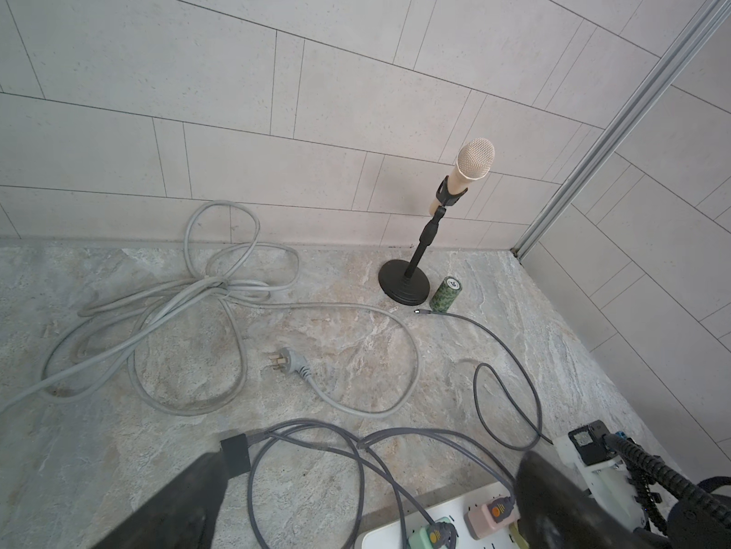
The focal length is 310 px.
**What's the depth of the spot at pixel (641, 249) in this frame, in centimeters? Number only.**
65.4

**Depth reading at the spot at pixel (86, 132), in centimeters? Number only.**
44.6

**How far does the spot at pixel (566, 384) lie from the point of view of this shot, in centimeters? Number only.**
58.6

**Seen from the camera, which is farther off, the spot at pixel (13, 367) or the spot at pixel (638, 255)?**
spot at pixel (638, 255)

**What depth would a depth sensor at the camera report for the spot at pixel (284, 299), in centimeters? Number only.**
52.3

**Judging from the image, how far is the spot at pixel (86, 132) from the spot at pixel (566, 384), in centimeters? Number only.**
89.1

